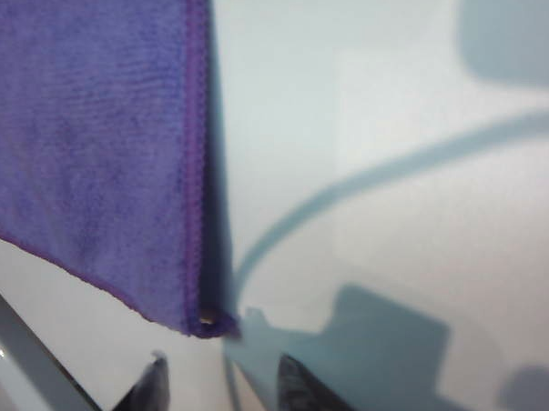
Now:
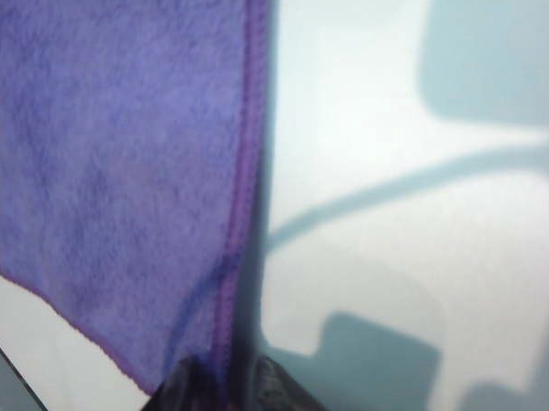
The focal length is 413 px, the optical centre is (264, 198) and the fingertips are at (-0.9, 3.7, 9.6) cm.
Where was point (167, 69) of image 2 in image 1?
[118, 7]
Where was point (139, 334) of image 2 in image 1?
[133, 268]
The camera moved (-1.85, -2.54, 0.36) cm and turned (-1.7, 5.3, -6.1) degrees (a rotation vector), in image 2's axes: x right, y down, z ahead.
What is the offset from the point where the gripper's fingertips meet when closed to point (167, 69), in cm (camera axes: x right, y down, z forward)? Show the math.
Match in image 1: (118, 7)
Lens distortion: small
Corrected for the turn = (118, 7) rotated by (1.7, -5.3, 6.1) degrees = (94, -33)
Parallax in y = -33 − 69 = -102 px
Pixels from centre = -33 − 198 = -231 px
Depth = (focal length × move down − pixels from centre × move ahead) / parallax = (413 × (-2.54) − (-231) × 0.36) / (-102) = (-1049.02 − (-83.16)) / (-102) = -965.86 / (-102) = 9.5 cm
Right of the camera = (x − centre x) × depth / focal length = (167 − 264) × 9.5 / 413 = -2.2 cm
Down from the camera = (y − centre y) × depth / focal length = (69 − 198) × 9.5 / 413 = -3.0 cm
From the fingertips = (right, down, depth) − fingertips = (-2.2, -3.0, 9.5) − (-0.9, 3.7, 9.6) = (-1.3, -6.7, -0.1) cm
Would closing now pinch that exact spot? no
